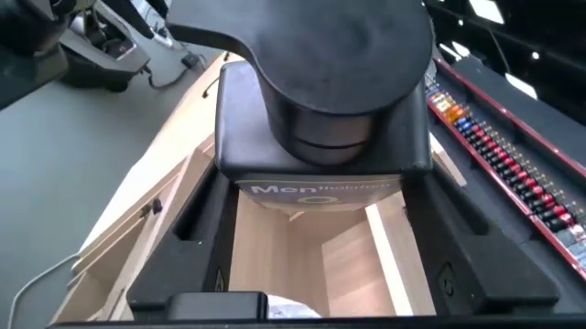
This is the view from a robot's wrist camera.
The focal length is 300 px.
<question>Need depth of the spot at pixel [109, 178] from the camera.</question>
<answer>53.3 inches</answer>
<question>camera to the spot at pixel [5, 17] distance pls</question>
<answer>15.7 inches</answer>
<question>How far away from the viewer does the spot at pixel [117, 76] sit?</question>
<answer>61.0 inches</answer>
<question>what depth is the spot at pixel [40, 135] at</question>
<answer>48.7 inches</answer>
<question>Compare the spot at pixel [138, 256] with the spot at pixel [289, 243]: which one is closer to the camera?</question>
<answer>the spot at pixel [138, 256]</answer>
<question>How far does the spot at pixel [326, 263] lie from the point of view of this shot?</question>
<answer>33.8 inches</answer>
